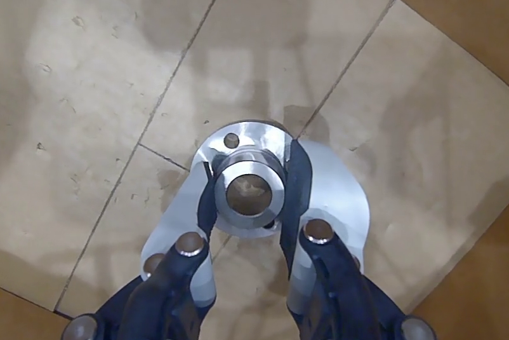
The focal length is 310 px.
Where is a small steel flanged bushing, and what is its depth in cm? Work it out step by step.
Location: (246, 190)
Edges: (230, 233), (247, 119)
Apparent size = √((247 − 230)² + (233 − 119)²) = 115 px
True size ≈ 4.9 cm
Distance from the camera = focal length × true size / apparent size = 310 × 4.9 / 115 = 13.2 cm
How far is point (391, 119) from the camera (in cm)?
14.4
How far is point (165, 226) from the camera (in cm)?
9.8
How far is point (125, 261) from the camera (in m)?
0.16
